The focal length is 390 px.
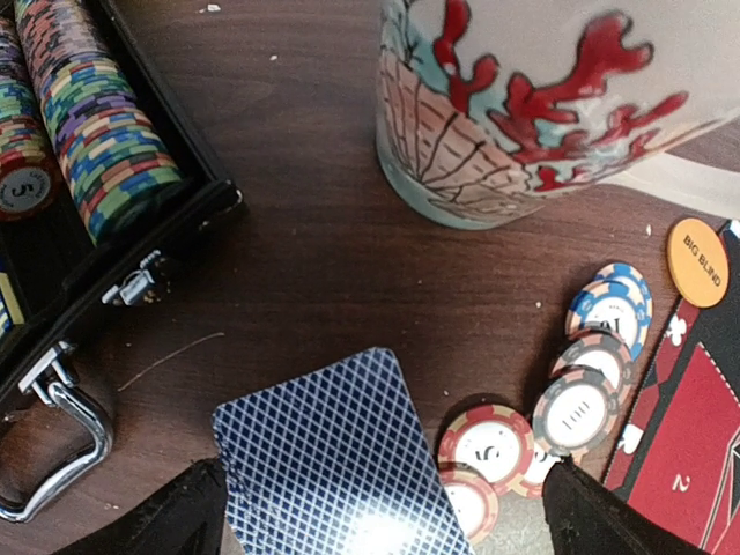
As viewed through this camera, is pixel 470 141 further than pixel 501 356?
No

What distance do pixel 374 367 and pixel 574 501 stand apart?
0.068 meters

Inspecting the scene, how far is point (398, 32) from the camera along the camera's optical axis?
6.8 centimetres

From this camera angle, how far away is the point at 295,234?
0.478 ft

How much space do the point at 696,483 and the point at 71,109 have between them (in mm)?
339

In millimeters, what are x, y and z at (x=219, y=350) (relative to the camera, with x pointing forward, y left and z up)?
(138, 62, -24)

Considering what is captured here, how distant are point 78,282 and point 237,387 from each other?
70 mm

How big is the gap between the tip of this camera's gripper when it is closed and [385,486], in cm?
1.9

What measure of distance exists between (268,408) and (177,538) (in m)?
0.051

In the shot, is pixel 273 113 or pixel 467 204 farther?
pixel 273 113

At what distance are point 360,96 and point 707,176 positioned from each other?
138 mm

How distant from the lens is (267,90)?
0.495 ft

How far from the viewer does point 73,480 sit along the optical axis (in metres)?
0.117

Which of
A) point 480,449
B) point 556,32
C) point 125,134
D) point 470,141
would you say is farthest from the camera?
point 480,449

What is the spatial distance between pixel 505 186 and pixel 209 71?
14.5cm

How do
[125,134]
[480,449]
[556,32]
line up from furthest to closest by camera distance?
[480,449] > [125,134] > [556,32]

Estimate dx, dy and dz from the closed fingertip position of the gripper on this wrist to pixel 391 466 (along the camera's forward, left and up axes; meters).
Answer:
(0.017, -0.002, -0.002)

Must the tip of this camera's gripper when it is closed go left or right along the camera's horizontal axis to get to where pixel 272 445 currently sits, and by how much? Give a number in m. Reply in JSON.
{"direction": "left", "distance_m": 0.035}

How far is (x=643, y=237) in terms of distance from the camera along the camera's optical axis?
0.532 feet

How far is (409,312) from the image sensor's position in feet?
0.482

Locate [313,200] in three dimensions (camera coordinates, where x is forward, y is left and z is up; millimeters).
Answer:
(148, 26, 34)

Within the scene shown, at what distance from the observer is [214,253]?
14.2 cm

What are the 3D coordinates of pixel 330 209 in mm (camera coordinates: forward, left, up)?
(148, 20, 31)

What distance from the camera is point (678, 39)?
30 mm

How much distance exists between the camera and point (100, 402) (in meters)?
0.130

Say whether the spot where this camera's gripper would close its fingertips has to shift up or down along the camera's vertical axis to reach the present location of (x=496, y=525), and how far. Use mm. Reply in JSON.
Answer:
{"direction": "down", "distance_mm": 49}

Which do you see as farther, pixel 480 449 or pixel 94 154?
pixel 480 449
